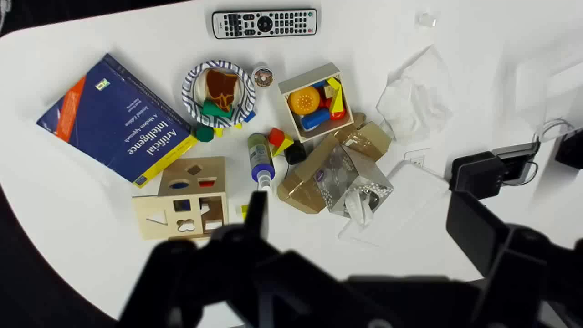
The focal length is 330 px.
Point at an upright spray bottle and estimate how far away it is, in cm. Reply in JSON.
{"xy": [259, 156], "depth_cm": 71.0}
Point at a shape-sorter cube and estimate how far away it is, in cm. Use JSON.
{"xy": [213, 170], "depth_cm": 75.5}
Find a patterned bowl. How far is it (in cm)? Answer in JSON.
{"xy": [191, 86], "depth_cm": 66.2}
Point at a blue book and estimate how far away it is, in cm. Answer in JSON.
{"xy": [118, 118], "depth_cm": 65.4}
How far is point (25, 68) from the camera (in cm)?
62.2
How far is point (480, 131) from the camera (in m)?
0.957
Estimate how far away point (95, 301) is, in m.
0.995
